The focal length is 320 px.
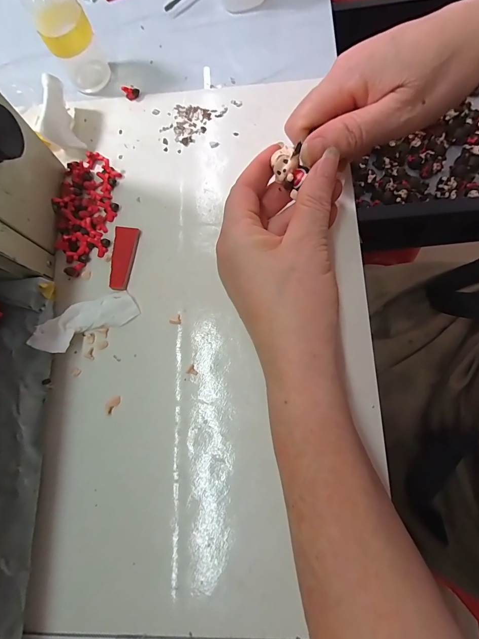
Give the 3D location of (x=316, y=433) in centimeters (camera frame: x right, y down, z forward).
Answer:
(3.6, 5.3, 14.7)

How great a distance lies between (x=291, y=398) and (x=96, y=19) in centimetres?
39.6

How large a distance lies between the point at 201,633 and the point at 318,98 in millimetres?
325

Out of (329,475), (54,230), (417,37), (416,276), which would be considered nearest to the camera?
(329,475)

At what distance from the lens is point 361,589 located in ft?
0.430

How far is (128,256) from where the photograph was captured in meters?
0.242

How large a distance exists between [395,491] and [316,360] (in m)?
0.246

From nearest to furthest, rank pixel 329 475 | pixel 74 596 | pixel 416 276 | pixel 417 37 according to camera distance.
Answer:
pixel 329 475 < pixel 417 37 < pixel 74 596 < pixel 416 276

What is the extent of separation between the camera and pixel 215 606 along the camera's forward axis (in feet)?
0.615

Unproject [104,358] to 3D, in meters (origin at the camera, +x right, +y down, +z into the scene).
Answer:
(-0.098, 0.028, 0.231)

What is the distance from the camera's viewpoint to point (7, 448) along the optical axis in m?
0.208

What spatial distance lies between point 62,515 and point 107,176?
0.810 feet

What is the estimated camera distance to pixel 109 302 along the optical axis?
0.774 ft

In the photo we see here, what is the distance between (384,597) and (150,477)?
0.146 metres

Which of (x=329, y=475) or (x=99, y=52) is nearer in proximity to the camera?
(x=329, y=475)

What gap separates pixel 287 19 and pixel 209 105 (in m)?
0.116

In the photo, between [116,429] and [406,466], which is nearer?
[116,429]

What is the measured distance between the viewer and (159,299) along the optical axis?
0.237 meters

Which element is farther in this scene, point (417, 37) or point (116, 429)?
point (116, 429)

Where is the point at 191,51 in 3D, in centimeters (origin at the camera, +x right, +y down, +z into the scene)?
(-4.3, -24.3, 28.6)

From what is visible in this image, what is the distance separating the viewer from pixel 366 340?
0.726 ft

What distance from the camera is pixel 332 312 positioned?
0.163 metres

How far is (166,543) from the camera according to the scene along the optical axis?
0.204 m
